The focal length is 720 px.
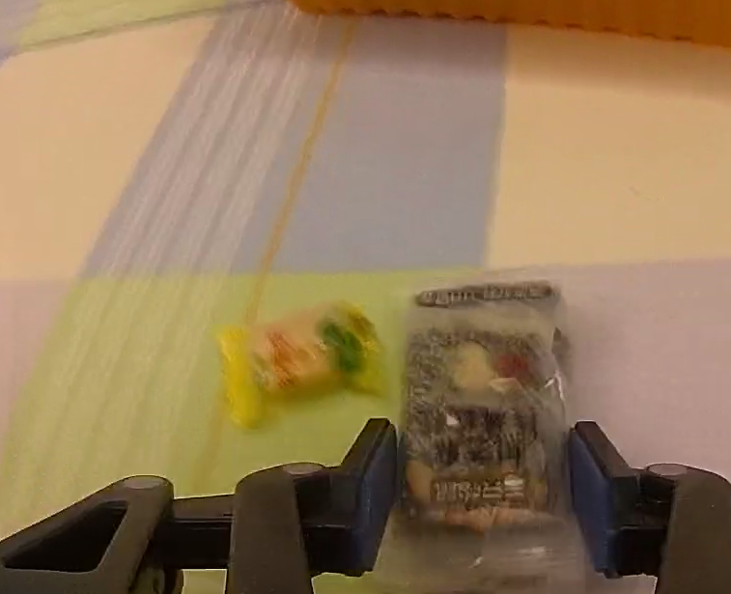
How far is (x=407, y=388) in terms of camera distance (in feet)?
0.490

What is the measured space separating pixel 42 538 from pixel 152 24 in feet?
1.115

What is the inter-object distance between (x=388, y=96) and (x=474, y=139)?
0.149ft

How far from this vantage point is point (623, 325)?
7.52 inches

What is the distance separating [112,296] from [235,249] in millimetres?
47

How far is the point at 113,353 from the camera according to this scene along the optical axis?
0.744 feet

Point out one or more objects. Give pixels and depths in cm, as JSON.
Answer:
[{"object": "dark snack packet", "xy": [485, 419], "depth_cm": 13.9}]

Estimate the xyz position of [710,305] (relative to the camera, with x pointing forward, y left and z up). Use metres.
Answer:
(0.187, -0.096, -0.003)

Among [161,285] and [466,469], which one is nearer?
[466,469]

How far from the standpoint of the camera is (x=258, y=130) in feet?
0.916

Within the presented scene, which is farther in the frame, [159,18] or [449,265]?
[159,18]

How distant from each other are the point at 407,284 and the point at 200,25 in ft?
0.686

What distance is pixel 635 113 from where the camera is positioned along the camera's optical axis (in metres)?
0.240

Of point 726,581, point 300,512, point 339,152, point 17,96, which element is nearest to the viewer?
point 726,581

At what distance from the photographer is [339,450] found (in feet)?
0.619

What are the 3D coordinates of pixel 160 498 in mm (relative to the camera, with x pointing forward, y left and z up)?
(90, 27, -26)

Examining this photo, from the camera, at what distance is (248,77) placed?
0.998ft

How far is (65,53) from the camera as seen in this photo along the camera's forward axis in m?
0.366
